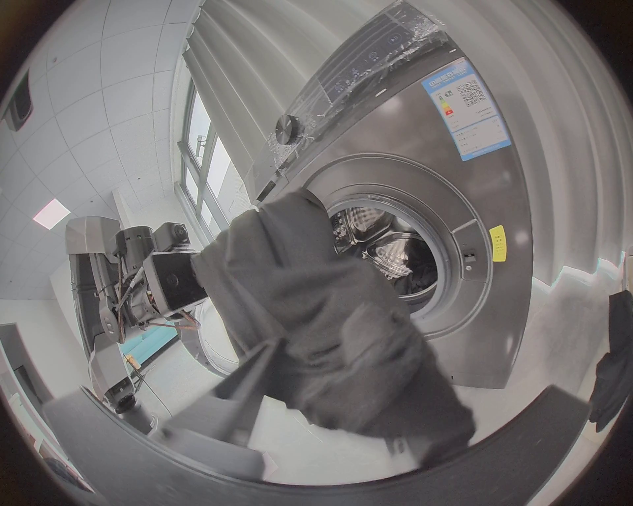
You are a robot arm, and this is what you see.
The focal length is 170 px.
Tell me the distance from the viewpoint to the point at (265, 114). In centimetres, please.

74.7 centimetres

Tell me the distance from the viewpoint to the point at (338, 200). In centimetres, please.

32.0 centimetres

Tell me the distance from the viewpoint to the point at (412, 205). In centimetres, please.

23.5 centimetres

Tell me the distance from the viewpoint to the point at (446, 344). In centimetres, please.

30.3 centimetres

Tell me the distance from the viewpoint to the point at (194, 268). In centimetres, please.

13.3 centimetres

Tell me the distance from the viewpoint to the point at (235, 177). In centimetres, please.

177.6 centimetres

